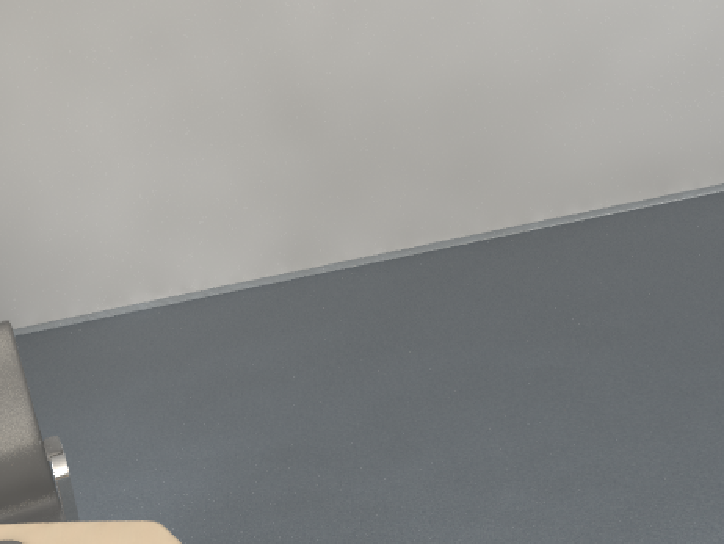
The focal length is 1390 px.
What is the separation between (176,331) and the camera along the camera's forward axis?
6.78m

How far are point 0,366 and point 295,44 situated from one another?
3.30 metres

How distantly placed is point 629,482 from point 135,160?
3332 millimetres

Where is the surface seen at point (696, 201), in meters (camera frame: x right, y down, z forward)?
(1.66, -0.36, 7.17)

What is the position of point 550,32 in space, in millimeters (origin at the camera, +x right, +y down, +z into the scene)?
(923, -1183, 6949)

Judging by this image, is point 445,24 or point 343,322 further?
point 445,24

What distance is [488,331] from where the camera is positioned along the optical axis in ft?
19.8

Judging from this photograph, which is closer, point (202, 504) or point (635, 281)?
point (202, 504)

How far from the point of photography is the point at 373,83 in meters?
6.96

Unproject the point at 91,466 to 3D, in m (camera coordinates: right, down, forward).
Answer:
(-1.07, 0.77, 5.47)

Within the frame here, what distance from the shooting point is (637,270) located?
6.41 metres

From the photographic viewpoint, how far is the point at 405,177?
7.12m

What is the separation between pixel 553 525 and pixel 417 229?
9.71ft

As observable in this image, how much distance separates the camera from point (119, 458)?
5.49 m

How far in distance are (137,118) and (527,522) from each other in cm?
332

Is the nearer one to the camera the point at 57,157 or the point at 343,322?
the point at 343,322

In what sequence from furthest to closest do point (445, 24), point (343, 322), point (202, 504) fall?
point (445, 24) > point (343, 322) > point (202, 504)

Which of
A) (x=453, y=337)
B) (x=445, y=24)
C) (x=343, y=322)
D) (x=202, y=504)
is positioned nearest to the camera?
(x=202, y=504)

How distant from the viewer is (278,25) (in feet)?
22.4

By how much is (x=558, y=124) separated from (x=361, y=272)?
1233mm

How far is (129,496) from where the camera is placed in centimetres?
516

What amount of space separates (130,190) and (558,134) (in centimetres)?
218

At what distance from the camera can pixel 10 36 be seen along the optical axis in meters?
6.74
